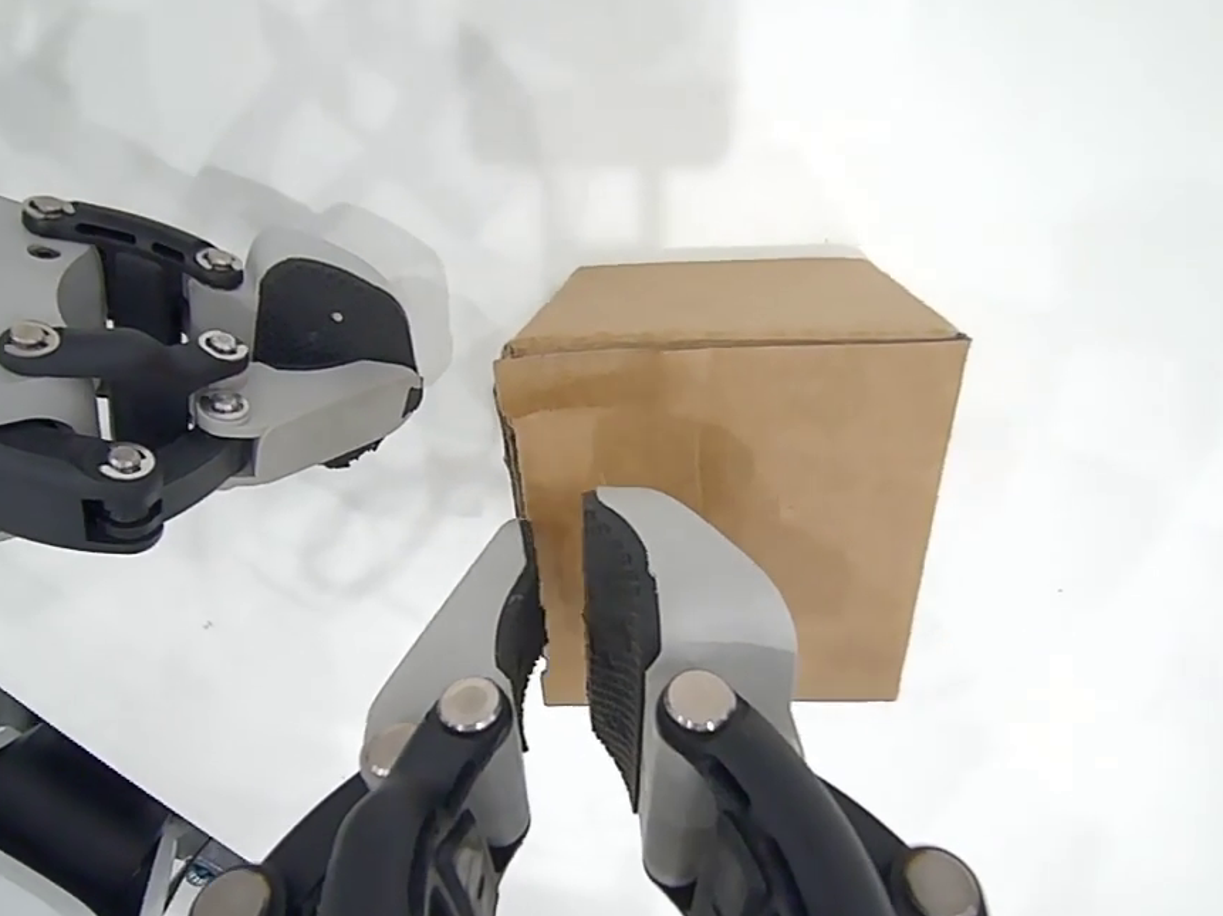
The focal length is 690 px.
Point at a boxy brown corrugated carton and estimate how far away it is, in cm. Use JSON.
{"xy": [786, 394], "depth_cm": 11.4}
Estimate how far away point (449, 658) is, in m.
0.097
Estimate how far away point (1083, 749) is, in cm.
25.9
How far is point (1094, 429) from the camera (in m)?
0.197
